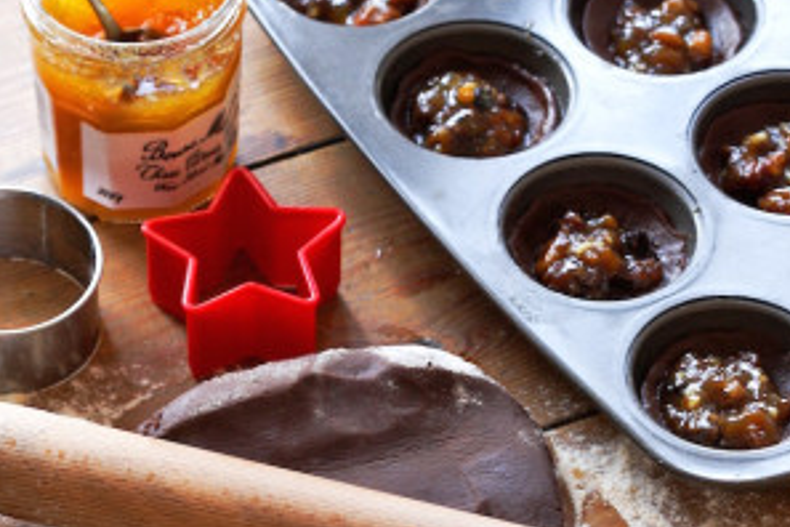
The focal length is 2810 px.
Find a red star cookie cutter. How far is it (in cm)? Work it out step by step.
Pixel: (246, 275)
Opposite edges: (155, 302), (341, 243)
Span in pixels = sqrt((341 - 155)^2 + (302 - 243)^2) = 195 px
True span: about 6.8 cm
Depth = focal length * true span / span in pixels = 2810 * 6.8 / 195 = 98.0 cm
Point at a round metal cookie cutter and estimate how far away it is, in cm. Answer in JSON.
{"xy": [6, 243], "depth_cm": 99.1}
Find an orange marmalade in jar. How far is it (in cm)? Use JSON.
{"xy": [147, 75], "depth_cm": 96.3}
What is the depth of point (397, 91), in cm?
104.5
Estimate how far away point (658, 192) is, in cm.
100.9
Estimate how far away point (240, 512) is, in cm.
87.9
